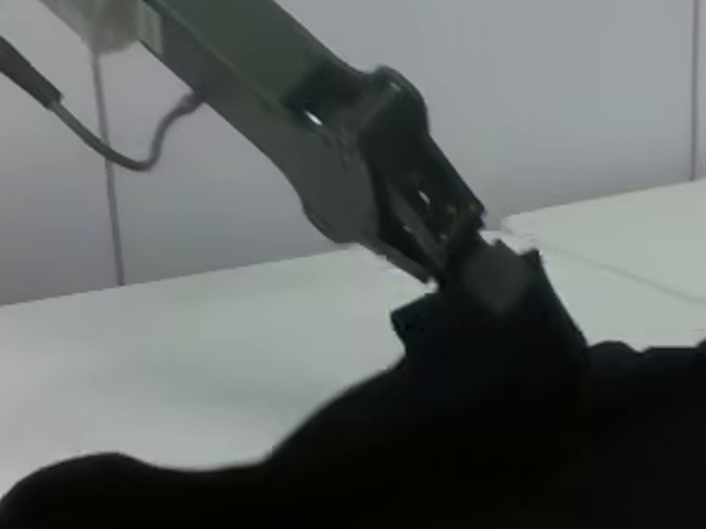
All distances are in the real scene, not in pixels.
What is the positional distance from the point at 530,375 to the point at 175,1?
178mm

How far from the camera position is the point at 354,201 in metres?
0.500

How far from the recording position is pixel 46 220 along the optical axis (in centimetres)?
83.8

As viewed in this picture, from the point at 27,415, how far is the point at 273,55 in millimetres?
213

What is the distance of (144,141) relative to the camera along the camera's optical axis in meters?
0.852

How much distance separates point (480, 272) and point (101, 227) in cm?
39.3

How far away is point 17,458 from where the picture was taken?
0.570 m

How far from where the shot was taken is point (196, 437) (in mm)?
580

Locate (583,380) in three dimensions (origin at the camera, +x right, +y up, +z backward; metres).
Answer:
(0.086, -0.043, -0.536)

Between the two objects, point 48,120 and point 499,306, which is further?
point 48,120

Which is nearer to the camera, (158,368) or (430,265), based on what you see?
(430,265)

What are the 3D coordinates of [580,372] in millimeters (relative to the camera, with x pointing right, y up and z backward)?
(84, -40, -530)

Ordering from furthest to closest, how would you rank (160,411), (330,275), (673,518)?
(330,275), (160,411), (673,518)

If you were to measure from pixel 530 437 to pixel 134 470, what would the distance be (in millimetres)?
139

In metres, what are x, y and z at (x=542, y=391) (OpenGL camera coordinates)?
(0.068, -0.046, -0.513)

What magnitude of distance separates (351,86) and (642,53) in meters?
0.517

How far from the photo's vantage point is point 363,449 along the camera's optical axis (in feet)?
1.627

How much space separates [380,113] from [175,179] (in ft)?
1.290

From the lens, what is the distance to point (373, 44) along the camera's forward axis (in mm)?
890

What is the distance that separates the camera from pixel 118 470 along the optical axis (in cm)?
48.0

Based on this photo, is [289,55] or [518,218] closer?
[289,55]

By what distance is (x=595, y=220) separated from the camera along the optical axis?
886 mm

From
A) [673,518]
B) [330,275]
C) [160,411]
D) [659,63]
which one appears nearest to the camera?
[673,518]
